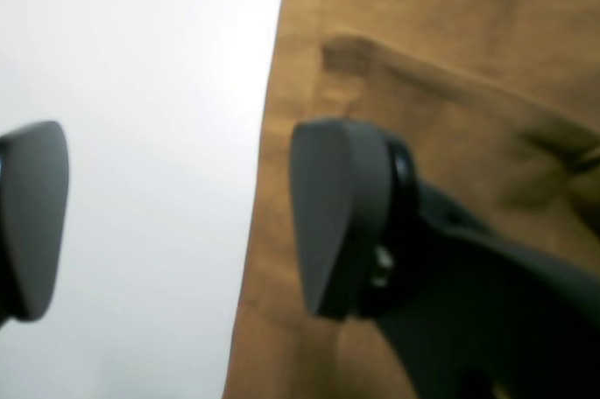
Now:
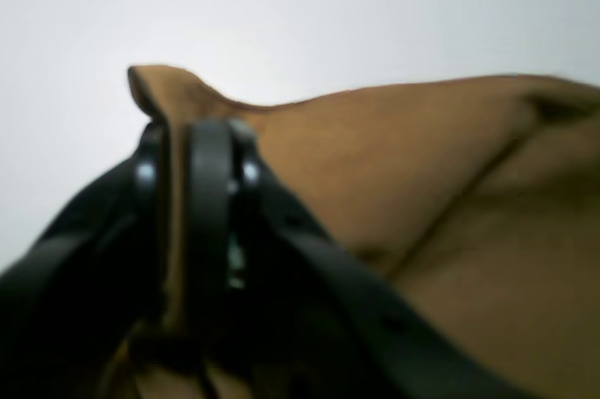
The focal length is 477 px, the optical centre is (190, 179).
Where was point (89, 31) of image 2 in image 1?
out of view
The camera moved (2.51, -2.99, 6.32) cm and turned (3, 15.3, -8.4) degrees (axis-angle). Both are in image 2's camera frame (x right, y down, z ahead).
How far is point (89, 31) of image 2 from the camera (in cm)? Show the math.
In image 1: out of view, so can't triangulate
Estimated depth ≈ 18.4 cm
